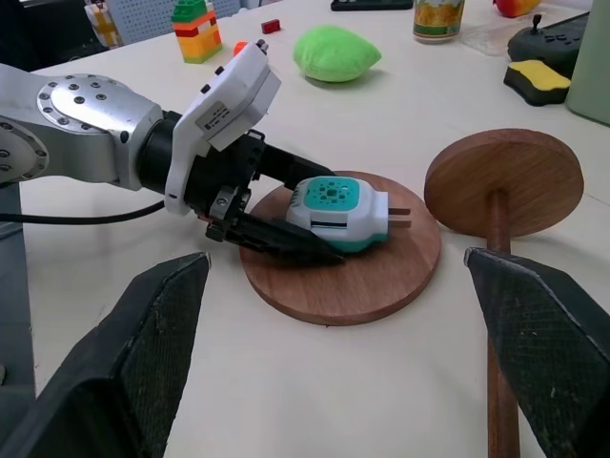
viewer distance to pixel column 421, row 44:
0.514 metres
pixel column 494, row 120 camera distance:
0.362 metres
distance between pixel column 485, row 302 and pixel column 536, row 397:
0.025 metres
